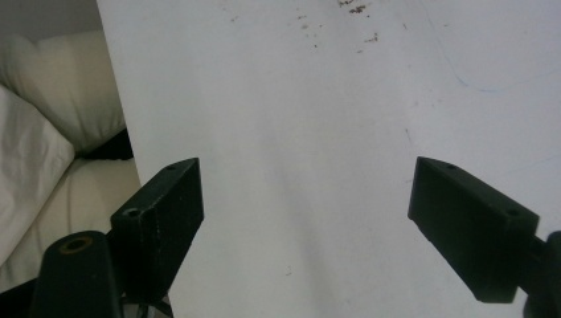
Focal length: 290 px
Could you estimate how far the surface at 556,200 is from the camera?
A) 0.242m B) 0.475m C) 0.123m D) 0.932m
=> A)
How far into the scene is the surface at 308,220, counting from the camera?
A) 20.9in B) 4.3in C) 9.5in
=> C)
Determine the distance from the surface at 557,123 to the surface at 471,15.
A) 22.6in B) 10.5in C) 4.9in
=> C)
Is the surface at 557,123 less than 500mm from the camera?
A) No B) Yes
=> B)
